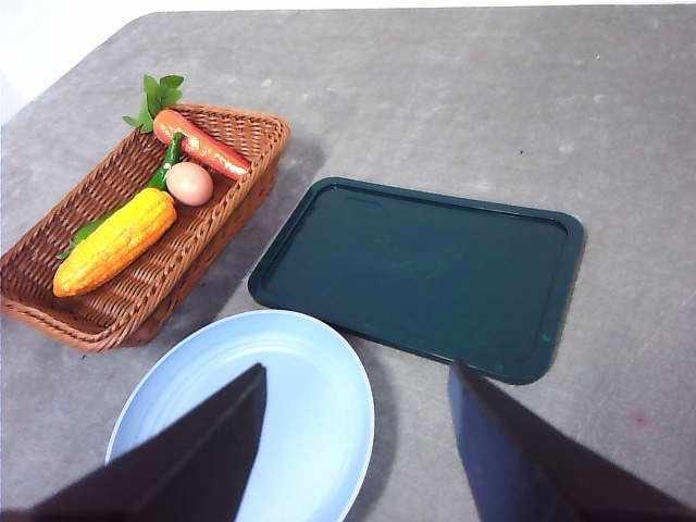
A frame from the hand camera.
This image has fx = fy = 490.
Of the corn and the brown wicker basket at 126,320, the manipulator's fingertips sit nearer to the brown wicker basket.
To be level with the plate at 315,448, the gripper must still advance 17.5 centimeters.
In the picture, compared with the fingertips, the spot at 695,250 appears higher.
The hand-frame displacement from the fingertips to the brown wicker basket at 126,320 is 18.1 centimeters left, 11.3 centimeters down and 24.0 centimeters forward.
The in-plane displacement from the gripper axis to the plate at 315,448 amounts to 3.0 centimeters left and 18.2 centimeters down.
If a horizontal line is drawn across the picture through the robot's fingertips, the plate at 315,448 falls below it.
